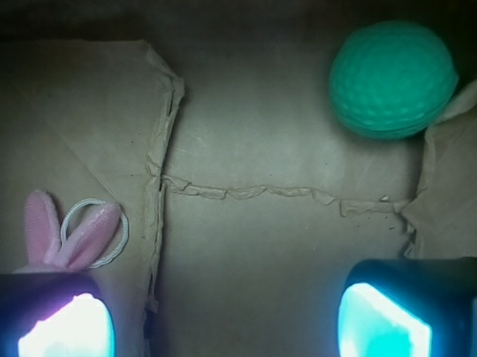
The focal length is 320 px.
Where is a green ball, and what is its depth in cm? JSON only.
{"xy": [393, 80], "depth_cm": 9.3}
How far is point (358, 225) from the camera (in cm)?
13.0
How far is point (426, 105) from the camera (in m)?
0.093
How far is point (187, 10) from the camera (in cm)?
12.5
